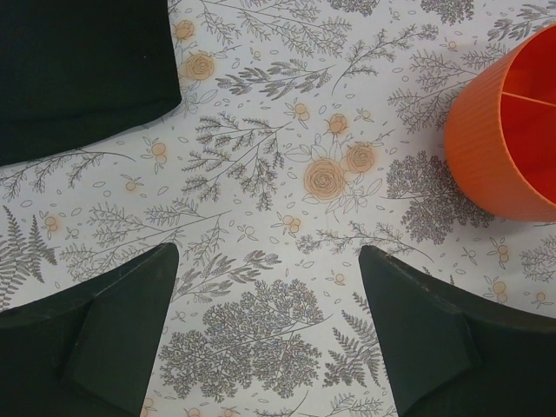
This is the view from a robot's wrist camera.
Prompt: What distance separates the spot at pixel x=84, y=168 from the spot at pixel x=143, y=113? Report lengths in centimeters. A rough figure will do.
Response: 8 centimetres.

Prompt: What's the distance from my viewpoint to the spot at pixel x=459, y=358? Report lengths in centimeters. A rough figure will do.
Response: 7 centimetres.

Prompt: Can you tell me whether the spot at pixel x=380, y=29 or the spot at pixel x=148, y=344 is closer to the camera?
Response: The spot at pixel x=148, y=344.

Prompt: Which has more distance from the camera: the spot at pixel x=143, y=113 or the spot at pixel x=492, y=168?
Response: The spot at pixel x=143, y=113.

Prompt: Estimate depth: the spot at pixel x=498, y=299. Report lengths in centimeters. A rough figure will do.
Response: 32 centimetres.

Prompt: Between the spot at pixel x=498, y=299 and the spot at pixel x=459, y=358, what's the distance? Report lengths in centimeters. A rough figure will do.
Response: 31 centimetres.

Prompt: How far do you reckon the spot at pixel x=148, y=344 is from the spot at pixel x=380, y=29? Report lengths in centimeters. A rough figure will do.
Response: 35 centimetres.

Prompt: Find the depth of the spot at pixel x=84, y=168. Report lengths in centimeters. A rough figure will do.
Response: 31 centimetres.

